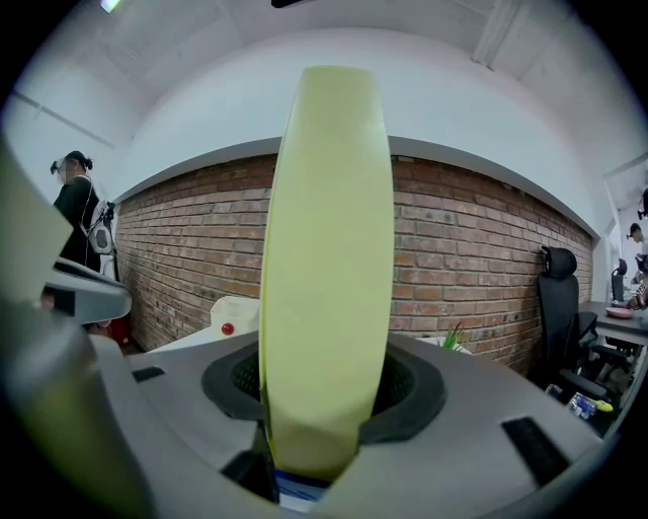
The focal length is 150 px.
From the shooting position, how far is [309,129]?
71mm

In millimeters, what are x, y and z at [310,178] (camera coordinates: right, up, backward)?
(-7, 36, -67)

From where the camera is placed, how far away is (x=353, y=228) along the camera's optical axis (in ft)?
0.211

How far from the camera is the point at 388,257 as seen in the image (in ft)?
0.213

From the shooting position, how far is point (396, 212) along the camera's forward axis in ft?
1.731

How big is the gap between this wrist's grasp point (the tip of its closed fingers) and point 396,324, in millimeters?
512

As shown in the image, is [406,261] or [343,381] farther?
[406,261]

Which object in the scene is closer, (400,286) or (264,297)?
(264,297)

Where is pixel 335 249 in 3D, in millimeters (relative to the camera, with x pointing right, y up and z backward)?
(4, 3, -63)

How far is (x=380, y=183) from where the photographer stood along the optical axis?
0.068 metres

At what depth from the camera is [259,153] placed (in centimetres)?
55.7

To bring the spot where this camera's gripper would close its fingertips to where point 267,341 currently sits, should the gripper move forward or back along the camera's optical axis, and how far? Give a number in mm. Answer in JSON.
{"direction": "back", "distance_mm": 47}

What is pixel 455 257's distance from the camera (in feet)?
1.590

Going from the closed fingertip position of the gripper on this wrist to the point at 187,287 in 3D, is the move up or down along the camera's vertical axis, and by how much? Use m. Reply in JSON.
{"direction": "down", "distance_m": 0.108}

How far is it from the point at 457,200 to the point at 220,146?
1025 mm

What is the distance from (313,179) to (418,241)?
22.15 inches

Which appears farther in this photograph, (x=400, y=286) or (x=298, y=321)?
(x=400, y=286)

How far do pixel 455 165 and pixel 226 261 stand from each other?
104.9 centimetres

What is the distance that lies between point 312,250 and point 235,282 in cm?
65.2

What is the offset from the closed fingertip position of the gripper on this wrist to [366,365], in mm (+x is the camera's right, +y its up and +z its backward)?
(25, 4, 47)

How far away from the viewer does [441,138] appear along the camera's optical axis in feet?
1.257

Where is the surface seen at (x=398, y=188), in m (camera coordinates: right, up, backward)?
(0.281, 0.262, -0.531)

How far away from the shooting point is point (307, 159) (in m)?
0.068

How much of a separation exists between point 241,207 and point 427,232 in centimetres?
76.9

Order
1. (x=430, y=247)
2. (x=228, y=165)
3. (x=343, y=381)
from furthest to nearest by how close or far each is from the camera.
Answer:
1. (x=228, y=165)
2. (x=430, y=247)
3. (x=343, y=381)

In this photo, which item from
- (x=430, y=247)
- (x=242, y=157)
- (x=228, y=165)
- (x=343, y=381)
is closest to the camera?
(x=343, y=381)

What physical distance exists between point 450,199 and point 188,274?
125.4cm
